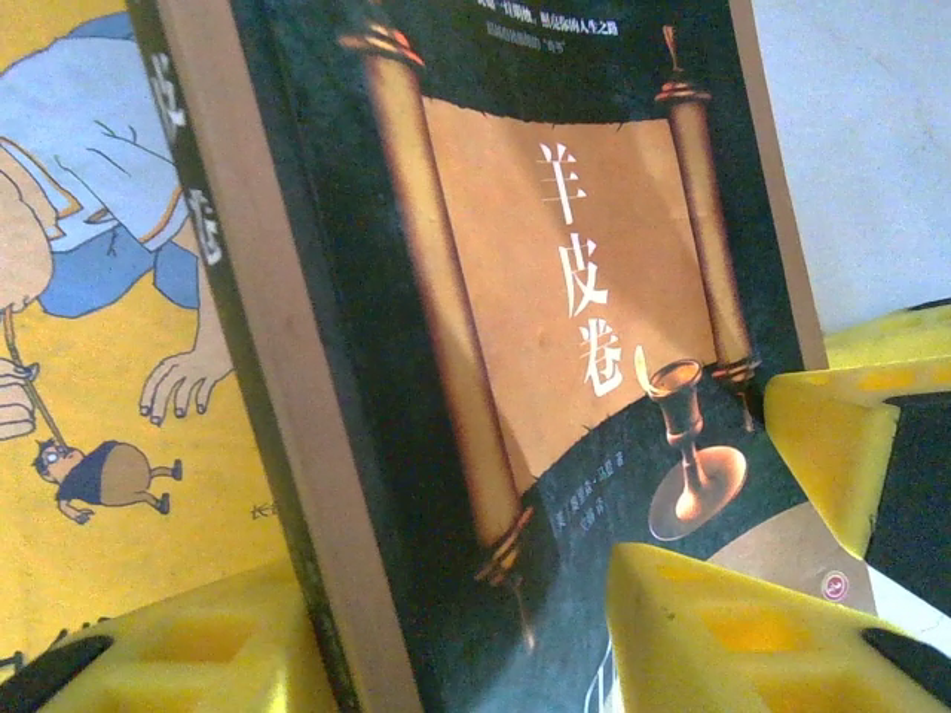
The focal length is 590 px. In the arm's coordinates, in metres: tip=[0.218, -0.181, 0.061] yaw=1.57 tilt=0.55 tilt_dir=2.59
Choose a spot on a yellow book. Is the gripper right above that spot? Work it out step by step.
Yellow book: at (104, 372)
Where the gripper would land: (436, 518)
Gap right in the image ~ -0.063 m
Gap up in the image ~ 0.033 m
Image right, in the arm's axes = (cos(yaw), sin(yaw)) = (cos(1.57), sin(1.57)) = (0.001, 1.000)
Image up, in the arm's axes = (-sin(yaw), cos(yaw)) = (-1.000, 0.001)
Move = gap right * image right + gap up * image up = -0.063 * (0.001, 1.000) + 0.033 * (-1.000, 0.001) = (-0.033, -0.063) m
Goal = tip + move = (0.218, -0.181) + (-0.033, -0.063) = (0.185, -0.244) m
Length of the move = sqrt((-0.033)**2 + (-0.063)**2) = 0.071 m
Lined up (within 0.02 m)? 0.071 >= 0.02, so no
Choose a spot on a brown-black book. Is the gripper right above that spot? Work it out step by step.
Brown-black book: at (565, 297)
Where the gripper would land: (436, 518)
Gap right in the image ~ 0.018 m
Gap up in the image ~ 0.045 m
Image right, in the arm's axes = (cos(yaw), sin(yaw)) = (cos(1.57), sin(1.57)) = (0.001, 1.000)
Image up, in the arm's axes = (-sin(yaw), cos(yaw)) = (-1.000, 0.001)
Move = gap right * image right + gap up * image up = 0.018 * (0.001, 1.000) + 0.045 * (-1.000, 0.001) = (-0.045, 0.018) m
Goal = tip + move = (0.218, -0.181) + (-0.045, 0.018) = (0.173, -0.163) m
Length of the move = sqrt((-0.045)**2 + 0.018**2) = 0.048 m
Lined up (within 0.02 m)? 0.048 >= 0.02, so no
